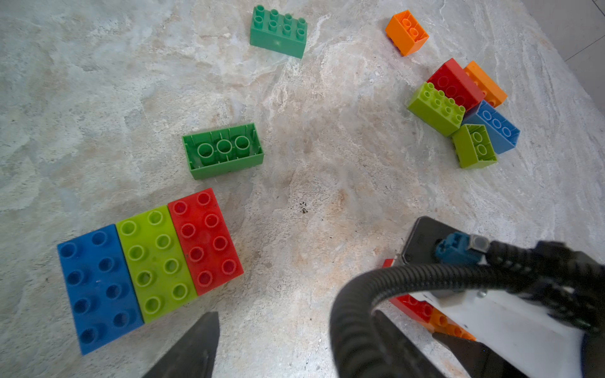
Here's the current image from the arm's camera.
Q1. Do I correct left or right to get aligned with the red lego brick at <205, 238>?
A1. Left

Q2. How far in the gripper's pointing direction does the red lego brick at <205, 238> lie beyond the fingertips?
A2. 0.054 m

